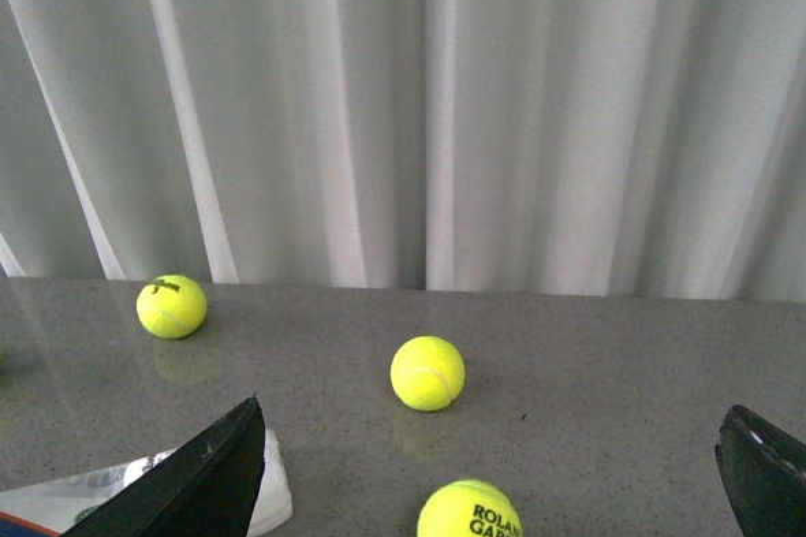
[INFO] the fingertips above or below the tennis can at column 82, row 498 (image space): above
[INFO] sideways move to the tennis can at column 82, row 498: 250 mm left
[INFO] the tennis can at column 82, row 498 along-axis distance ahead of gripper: 171 mm
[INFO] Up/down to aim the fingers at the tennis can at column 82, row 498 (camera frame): down
